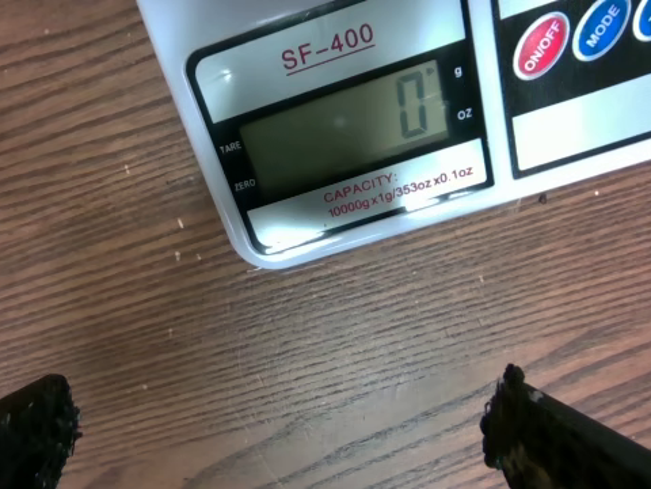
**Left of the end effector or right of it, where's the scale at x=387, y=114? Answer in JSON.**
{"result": "right"}

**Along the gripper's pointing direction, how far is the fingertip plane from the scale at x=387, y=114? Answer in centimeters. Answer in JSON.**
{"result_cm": 4.4}

